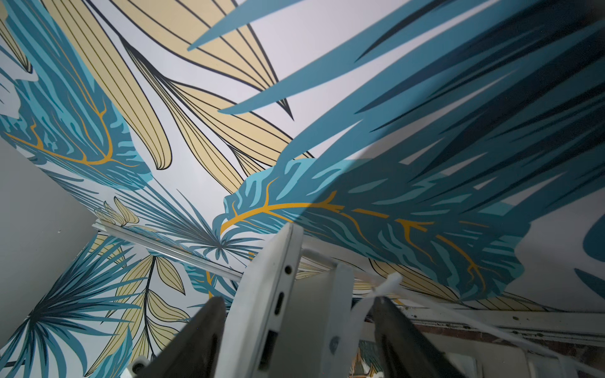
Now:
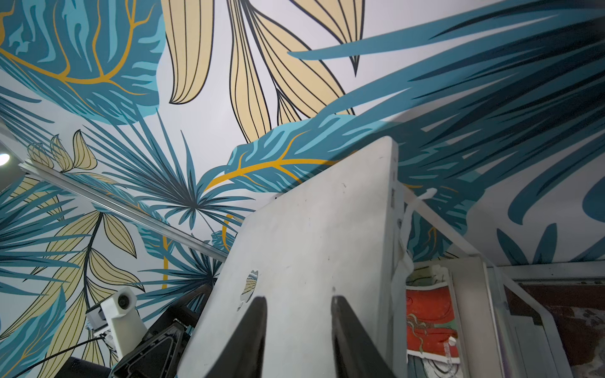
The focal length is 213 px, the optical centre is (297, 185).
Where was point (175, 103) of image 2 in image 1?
[161, 169]
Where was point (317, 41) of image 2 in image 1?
[237, 94]
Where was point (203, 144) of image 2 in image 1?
[198, 198]
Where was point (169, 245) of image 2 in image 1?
[212, 279]
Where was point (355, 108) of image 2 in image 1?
[311, 151]
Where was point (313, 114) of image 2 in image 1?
[273, 163]
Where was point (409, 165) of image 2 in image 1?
[404, 201]
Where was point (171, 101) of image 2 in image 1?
[157, 168]
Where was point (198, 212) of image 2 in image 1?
[225, 250]
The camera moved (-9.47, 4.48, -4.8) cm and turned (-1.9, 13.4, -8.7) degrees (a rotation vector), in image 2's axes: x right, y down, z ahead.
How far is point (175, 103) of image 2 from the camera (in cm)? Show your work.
Match in image 1: (161, 169)
Lens distortion: small
With the camera's turn undone = (161, 169) rotated by (1.9, -13.4, 8.7) degrees = (82, 129)
Disparity in x = 82 - 175 = -93 px
Pixels from centre = 82 - 297 = -215 px
Depth = (focal length * move right - pixels from centre * move ahead) / disparity = (213 * (-9.47) - (-215) * (-4.8)) / (-93) = (-2017.11 - 1032) / (-93) = -3049.11 / (-93) = 32.8 cm
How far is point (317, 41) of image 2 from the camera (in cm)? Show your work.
Match in image 1: (237, 94)
Lens distortion: small, but non-square pixels can throw off triangulation
Estimated depth ~ 20.4 cm
